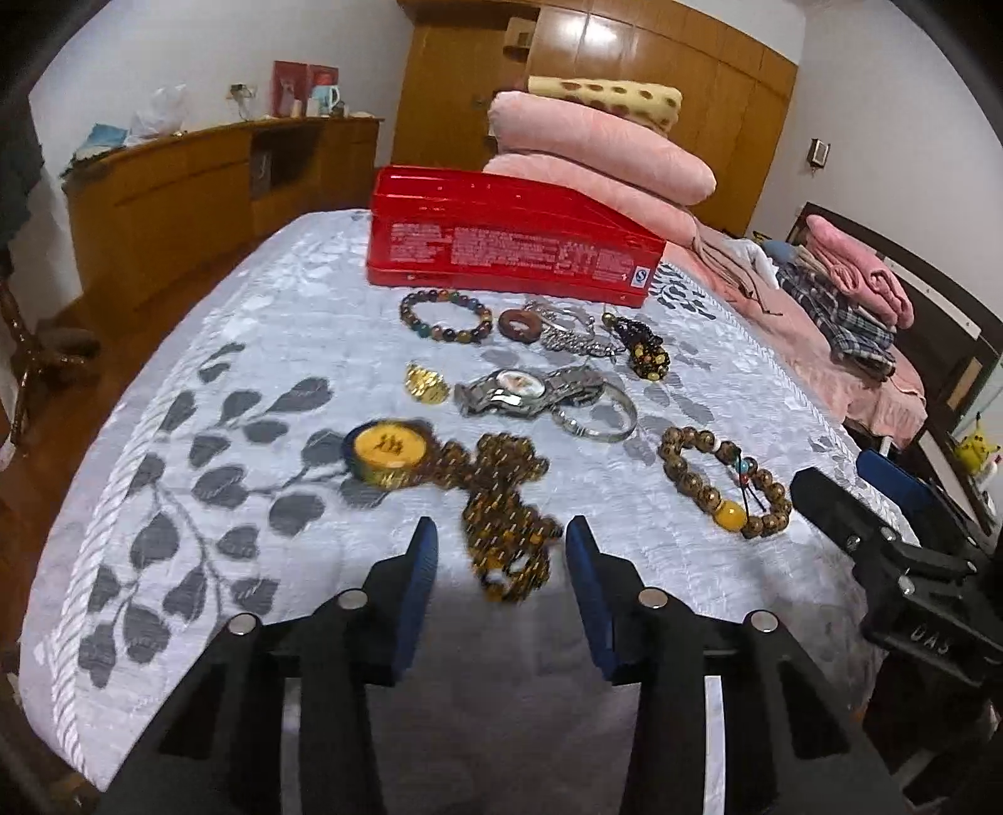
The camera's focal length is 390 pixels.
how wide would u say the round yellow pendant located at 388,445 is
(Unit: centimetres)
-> 2.9 centimetres
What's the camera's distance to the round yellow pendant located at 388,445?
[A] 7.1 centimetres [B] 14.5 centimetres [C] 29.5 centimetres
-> B
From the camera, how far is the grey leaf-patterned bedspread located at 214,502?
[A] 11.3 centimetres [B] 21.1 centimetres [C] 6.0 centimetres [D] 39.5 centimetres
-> A
